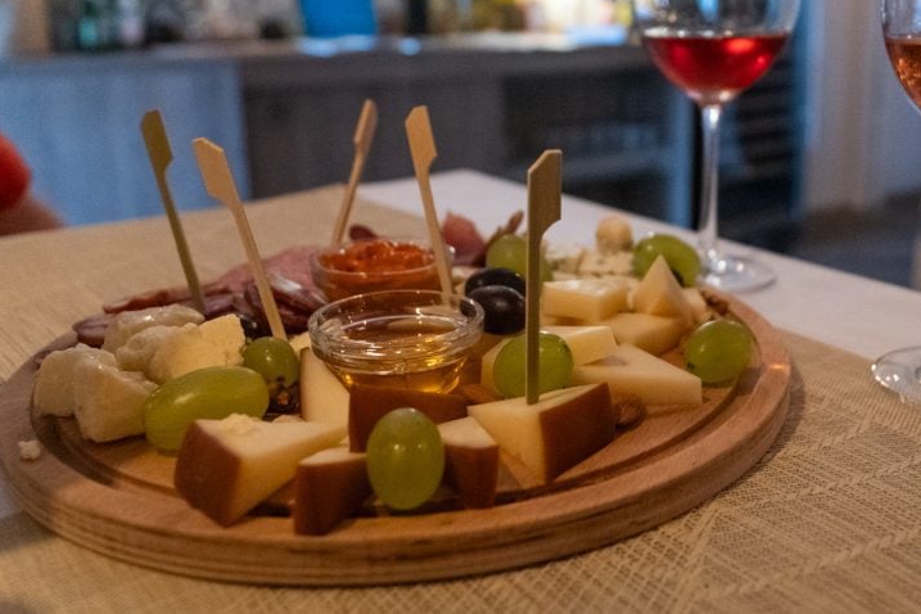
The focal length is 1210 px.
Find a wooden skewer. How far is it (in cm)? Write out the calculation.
Pixel: (535, 257)
Edge pixels: (527, 400), (545, 152)
Apparent size = sqrt((545 - 527)^2 + (400 - 152)^2) = 249 px
Actual size: about 8.4 cm
Depth = focal length * actual size / apparent size = 1210 * 8.4 / 249 = 40.8 cm
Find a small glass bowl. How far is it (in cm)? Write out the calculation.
Pixel: (397, 338)
Edge pixels: (310, 338), (482, 335)
Apparent size = sqrt((482 - 310)^2 + (338 - 335)^2) = 172 px
Actual size: about 6.5 cm
Depth = focal length * actual size / apparent size = 1210 * 6.5 / 172 = 45.7 cm
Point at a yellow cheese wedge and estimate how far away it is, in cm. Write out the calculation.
Pixel: (244, 460)
Edge pixels: (174, 486), (343, 428)
Apparent size = sqrt((343 - 174)^2 + (486 - 428)^2) = 179 px
Actual size: about 5.5 cm
Depth = focal length * actual size / apparent size = 1210 * 5.5 / 179 = 37.2 cm
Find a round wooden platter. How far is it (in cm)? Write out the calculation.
Pixel: (396, 546)
Edge pixels: (28, 513), (771, 441)
Apparent size = sqrt((771 - 28)^2 + (513 - 441)^2) = 746 px
Actual size: about 23.4 cm
Depth = focal length * actual size / apparent size = 1210 * 23.4 / 746 = 38.0 cm
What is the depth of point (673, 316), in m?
0.501
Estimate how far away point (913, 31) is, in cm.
48.2
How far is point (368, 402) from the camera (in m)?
0.389
